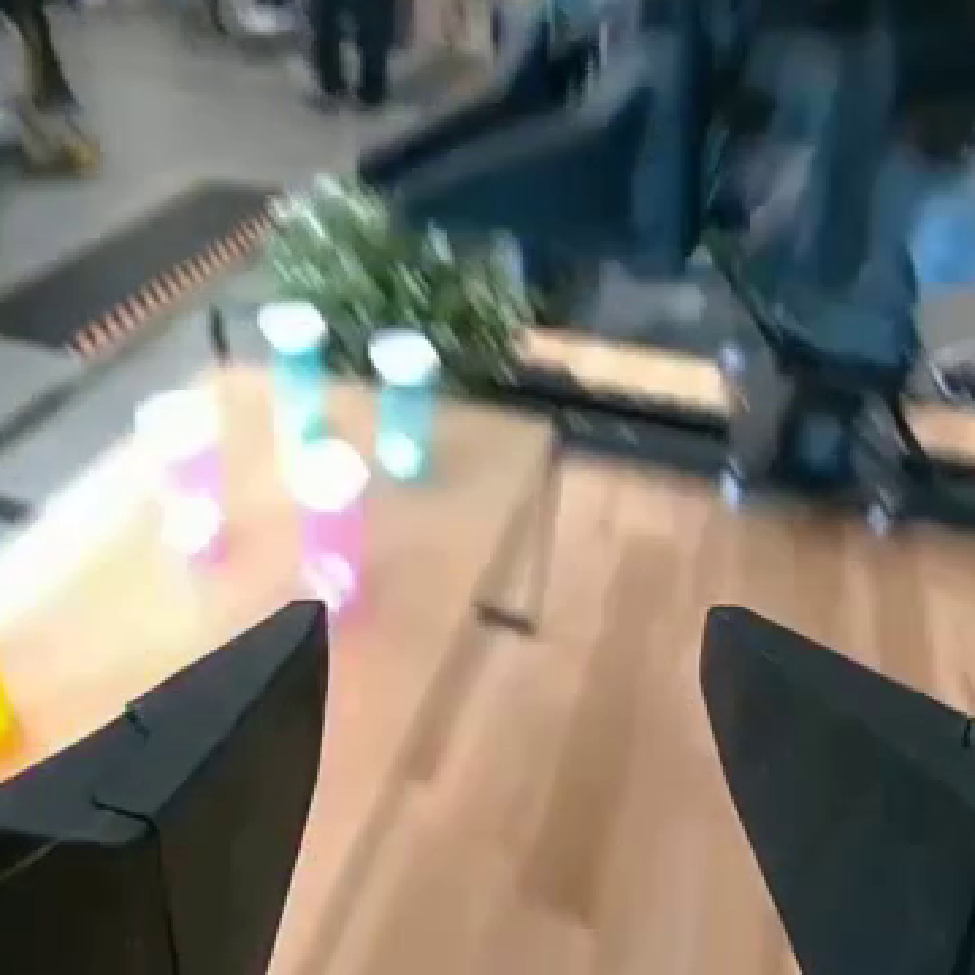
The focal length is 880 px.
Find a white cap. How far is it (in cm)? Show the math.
Pixel: (293, 323)
Edges: (258, 327), (326, 327)
Apparent span = 326 - 258 = 68 px
Real span ≈ 3.1 cm
Distance = focal length · real span / apparent span = 880 · 3.1 / 68 = 40.1 cm
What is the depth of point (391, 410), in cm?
39.8
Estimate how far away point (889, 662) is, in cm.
53.0
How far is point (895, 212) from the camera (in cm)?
24.2
